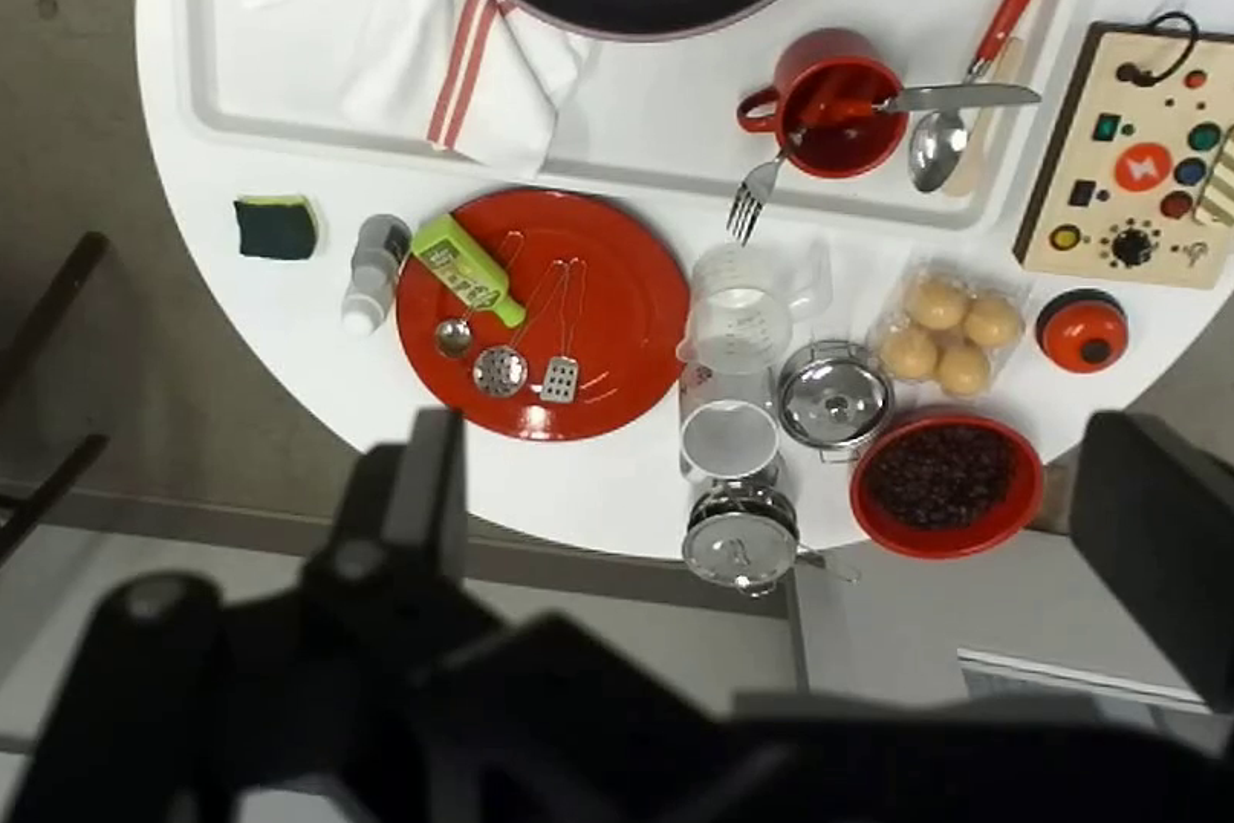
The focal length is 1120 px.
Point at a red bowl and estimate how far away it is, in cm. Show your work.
Pixel: (945, 429)
Opposite edges: (850, 484), (1043, 484)
Size in pixels = 1043 - 850 = 193 px
Real size ≈ 15.9 cm
Depth = focal length × real size / size in pixels = 1120 × 15.9 / 193 = 92.3 cm
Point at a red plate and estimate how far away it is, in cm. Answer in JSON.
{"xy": [601, 381], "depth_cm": 98.2}
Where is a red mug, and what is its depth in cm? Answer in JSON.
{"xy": [837, 74], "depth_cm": 78.1}
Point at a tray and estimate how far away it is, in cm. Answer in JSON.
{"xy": [632, 127], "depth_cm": 87.9}
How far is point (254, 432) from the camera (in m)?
2.06
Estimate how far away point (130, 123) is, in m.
1.75
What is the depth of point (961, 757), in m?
0.09
